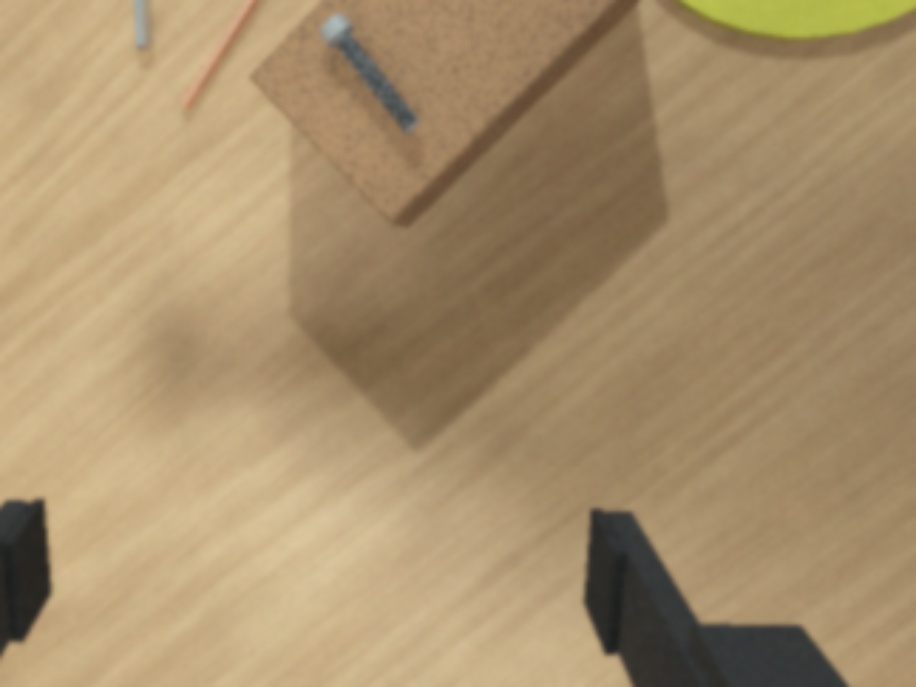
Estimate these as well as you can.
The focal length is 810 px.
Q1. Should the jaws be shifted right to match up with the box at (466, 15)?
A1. Yes.

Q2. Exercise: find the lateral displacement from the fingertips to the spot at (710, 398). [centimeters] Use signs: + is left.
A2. -10.4

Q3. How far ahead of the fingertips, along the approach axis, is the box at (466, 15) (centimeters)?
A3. 5.3

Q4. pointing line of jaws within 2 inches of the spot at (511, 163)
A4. No.

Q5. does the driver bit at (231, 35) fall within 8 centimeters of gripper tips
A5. No.

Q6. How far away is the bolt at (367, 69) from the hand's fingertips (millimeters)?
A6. 105

